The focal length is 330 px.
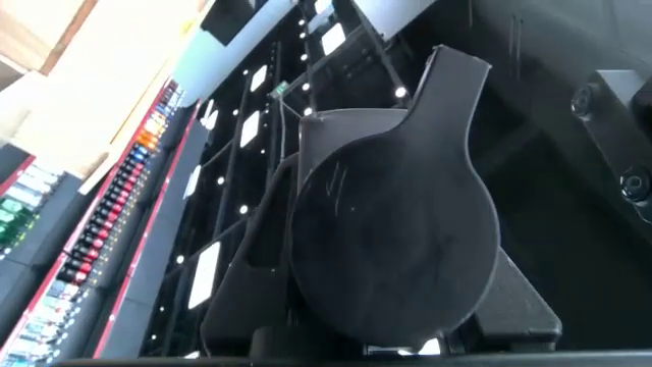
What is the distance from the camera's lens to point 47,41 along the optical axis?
578mm

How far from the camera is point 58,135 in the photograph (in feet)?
2.33

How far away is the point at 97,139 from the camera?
0.73 metres

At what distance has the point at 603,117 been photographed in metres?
0.19

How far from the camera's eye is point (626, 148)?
18.0cm

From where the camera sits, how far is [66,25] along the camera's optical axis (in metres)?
0.57

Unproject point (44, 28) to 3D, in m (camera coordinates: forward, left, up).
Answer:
(0.566, 0.482, 0.265)

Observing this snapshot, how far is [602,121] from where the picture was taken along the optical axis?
194mm

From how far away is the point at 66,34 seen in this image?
57.6 centimetres

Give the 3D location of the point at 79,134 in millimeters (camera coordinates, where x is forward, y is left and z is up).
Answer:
(715, 532, 105)

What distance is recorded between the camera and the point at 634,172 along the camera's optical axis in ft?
0.56
